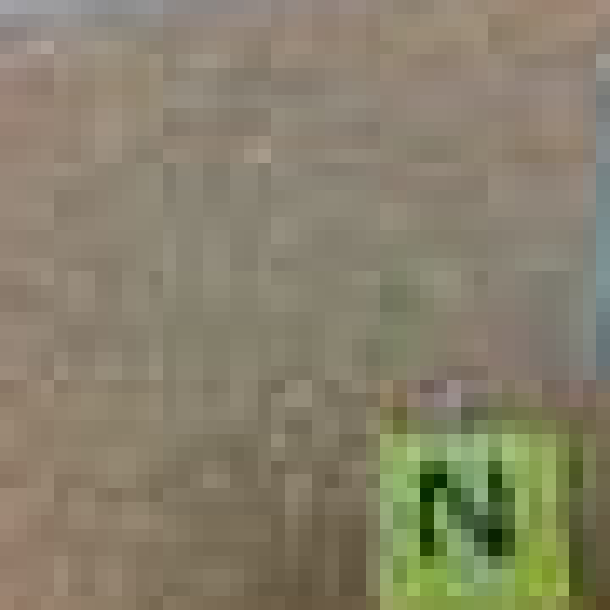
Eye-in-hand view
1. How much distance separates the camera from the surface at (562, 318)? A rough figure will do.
13 inches
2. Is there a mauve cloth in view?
No
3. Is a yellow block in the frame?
Yes
